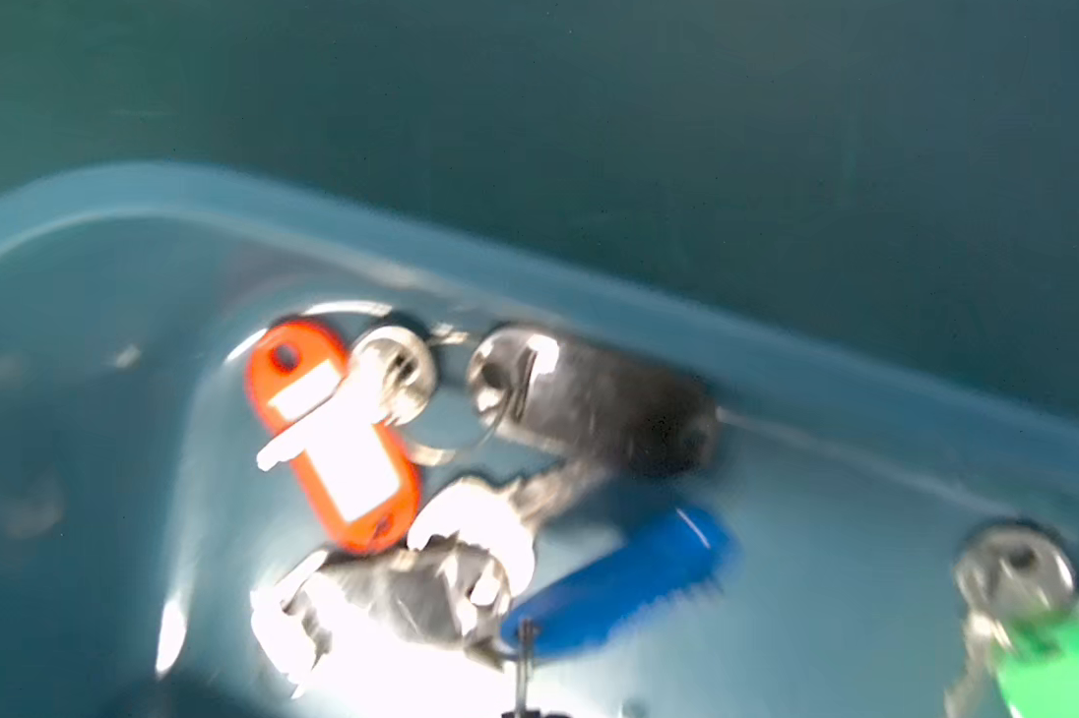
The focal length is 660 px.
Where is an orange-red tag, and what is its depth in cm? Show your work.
Position in the image: (352, 464)
Opposite edges: (272, 328), (396, 542)
Apparent span = sqrt((396 - 272)**2 + (542 - 328)**2) = 247 px
Actual span ~ 4.9 cm
Depth = focal length * actual span / apparent span = 660 * 4.9 / 247 = 13.1 cm
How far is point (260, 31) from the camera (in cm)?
13.7
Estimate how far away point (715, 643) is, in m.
0.140
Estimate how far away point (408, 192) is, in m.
0.138
